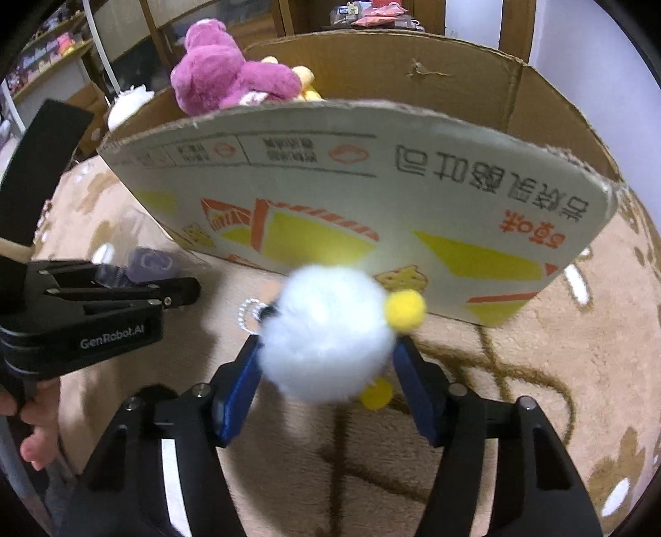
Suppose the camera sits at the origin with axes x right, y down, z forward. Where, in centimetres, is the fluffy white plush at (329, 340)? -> (0.0, 2.3, 8.6)
